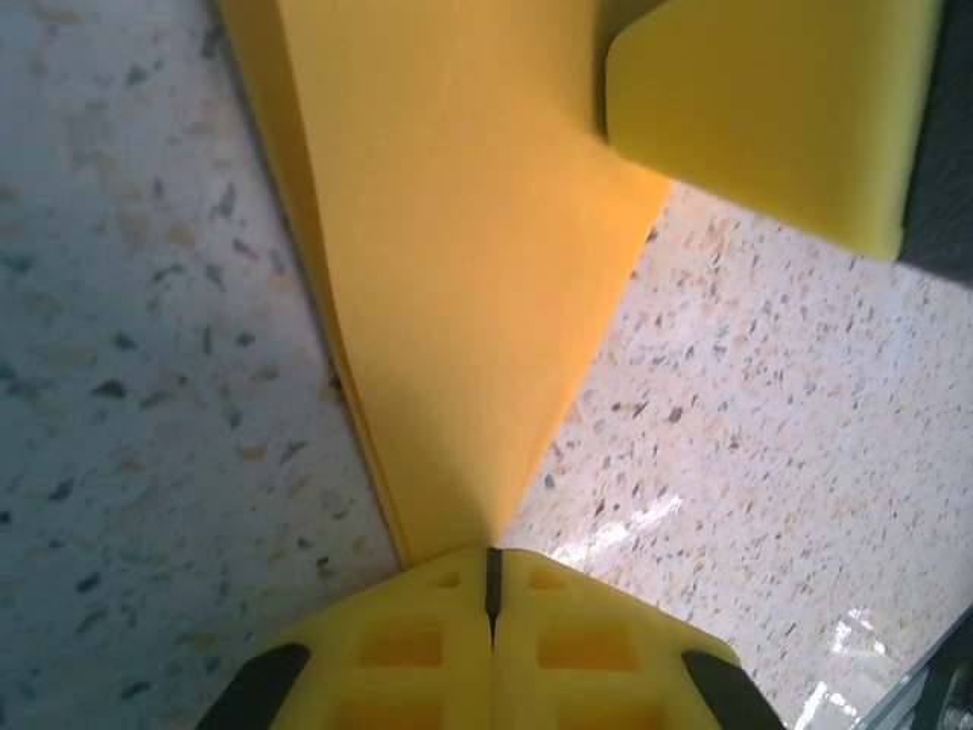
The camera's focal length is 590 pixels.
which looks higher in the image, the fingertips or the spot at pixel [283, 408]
The spot at pixel [283, 408] is higher in the image.
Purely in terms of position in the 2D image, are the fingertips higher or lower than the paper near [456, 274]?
In the 2D image, the fingertips appear lower than the paper near [456, 274].
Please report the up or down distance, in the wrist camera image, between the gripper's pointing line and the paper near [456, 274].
That's 49 millimeters up, gripper frame.
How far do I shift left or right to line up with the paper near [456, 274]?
Looks like 5 millimeters to the left.
